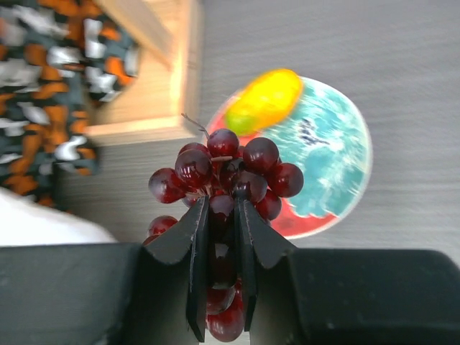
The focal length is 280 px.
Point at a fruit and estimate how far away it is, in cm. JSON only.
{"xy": [284, 179], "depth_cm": 15.9}
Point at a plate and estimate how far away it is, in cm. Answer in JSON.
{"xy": [323, 138], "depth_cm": 36.5}
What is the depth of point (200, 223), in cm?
10.4
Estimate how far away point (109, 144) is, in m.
0.480
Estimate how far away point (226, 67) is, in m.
0.444
